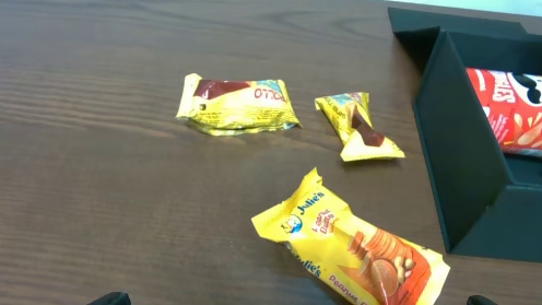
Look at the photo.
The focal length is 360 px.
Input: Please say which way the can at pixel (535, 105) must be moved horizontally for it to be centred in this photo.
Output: Left.
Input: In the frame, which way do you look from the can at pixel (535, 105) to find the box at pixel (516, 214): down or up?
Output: Down.
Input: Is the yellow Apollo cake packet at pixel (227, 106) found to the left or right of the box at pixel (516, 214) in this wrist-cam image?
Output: Left.
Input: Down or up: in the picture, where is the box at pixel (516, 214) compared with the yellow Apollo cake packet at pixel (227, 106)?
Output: Down.
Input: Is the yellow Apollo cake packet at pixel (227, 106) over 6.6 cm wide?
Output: No.
